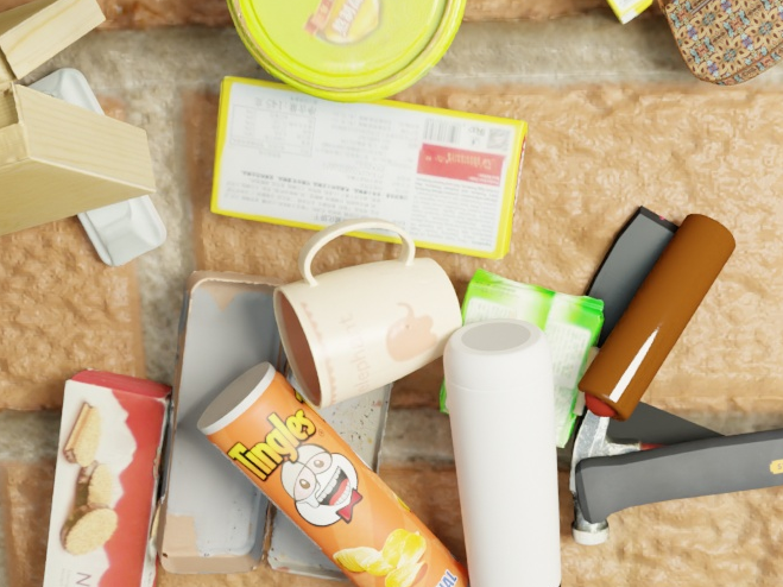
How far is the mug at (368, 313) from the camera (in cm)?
69.9
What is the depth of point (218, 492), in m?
0.737
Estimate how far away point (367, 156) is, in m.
0.707
